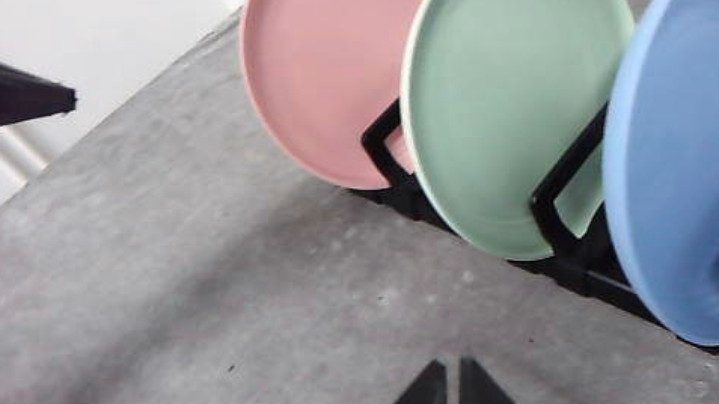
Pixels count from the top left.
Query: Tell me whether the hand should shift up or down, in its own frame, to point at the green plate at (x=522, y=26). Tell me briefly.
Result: Shift up.
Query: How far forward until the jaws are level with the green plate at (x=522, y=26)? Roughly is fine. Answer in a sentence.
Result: Depth-wise, along the approach, the green plate at (x=522, y=26) lies in front of the fingers by 33 centimeters.
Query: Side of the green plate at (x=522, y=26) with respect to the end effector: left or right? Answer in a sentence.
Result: To bring the tool in line with the green plate at (x=522, y=26), nudge it right.
